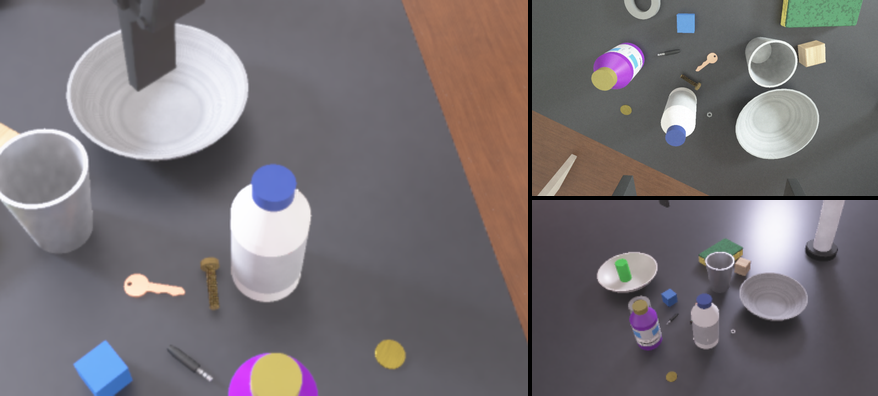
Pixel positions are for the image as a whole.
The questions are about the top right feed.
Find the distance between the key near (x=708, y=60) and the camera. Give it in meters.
Depth: 0.40 meters.
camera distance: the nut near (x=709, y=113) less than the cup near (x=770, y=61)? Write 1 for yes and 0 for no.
0
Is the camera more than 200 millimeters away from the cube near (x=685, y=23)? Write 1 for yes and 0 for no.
1
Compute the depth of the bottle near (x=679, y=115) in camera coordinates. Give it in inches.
Around 13 inches.
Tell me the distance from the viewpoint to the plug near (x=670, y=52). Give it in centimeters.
39 centimeters from the camera.
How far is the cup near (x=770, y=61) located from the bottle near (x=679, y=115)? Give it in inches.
Around 7 inches.
